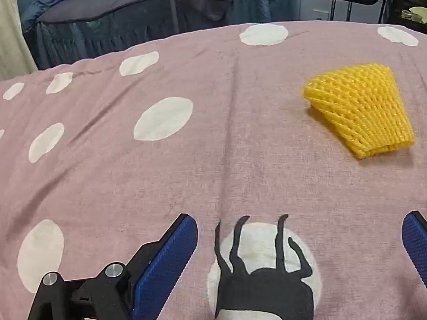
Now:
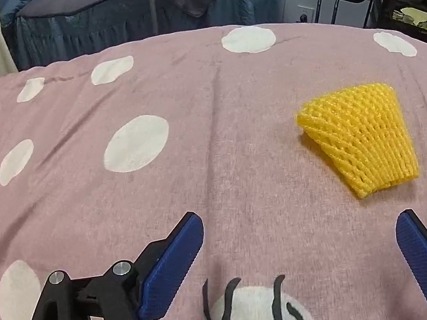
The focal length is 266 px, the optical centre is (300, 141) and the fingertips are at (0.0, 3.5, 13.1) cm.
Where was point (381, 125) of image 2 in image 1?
[377, 97]
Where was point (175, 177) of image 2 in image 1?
[197, 143]
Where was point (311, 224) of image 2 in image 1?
[313, 177]
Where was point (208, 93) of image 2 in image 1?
[228, 78]
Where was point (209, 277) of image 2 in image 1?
[222, 217]
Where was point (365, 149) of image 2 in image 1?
[363, 116]
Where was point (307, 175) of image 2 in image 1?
[312, 139]
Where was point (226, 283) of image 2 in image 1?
[236, 220]
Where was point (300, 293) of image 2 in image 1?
[300, 229]
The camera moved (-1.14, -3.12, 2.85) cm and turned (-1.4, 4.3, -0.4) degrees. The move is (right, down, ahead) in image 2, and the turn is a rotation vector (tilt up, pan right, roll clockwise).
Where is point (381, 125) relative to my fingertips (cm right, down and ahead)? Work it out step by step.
Match in image 1: (377, 97)
Lens distortion: small
Corrected for the turn = (377, 97) rotated by (1.4, -4.3, 0.4) degrees = (356, 92)
Disparity in y = 92 - 125 = -33 px
Pixels from centre = 92 - 141 = -49 px
Depth = (focal length * move down - pixels from centre * move ahead) / disparity = (266 * (-3.12) - (-49) * 2.85) / (-33) = (-829.92 - (-139.65)) / (-33) = -690.27 / (-33) = 20.9 cm
Right of the camera = (x - centre x) * depth / focal length = (381 - 300) * 20.9 / 266 = 6.4 cm
Down from the camera = (y - centre y) * depth / focal length = (125 - 141) * 20.9 / 266 = -1.3 cm
Offset = (right, down, depth) - fingertips = (6.4, -1.3, 20.9) - (0.0, 3.5, 13.1) = (6.4, -4.8, 7.8) cm
If I closed now, would that point be between the fingertips? no
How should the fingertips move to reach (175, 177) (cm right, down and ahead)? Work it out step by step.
Match in image 1: (197, 143)
Lens distortion: too large to triangulate
Estimated depth: about 17.7 cm
Right of the camera: about -9.1 cm
Down from the camera: about 2.6 cm
Offset = (right, down, depth) - fingertips = (-9.1, 2.6, 17.7) - (0.0, 3.5, 13.1) = (-9.1, -0.9, 4.6) cm
If I closed now, would that point be between the fingertips? no
